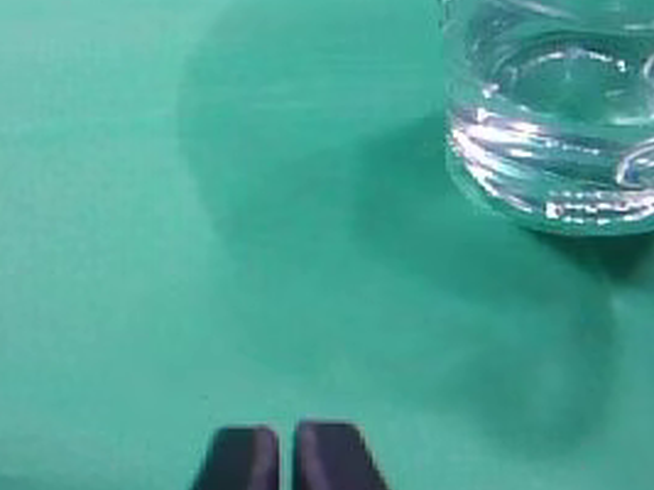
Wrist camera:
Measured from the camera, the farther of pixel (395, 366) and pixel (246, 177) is pixel (246, 177).
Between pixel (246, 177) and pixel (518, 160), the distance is 81 mm.
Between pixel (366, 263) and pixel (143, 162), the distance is 79 mm.
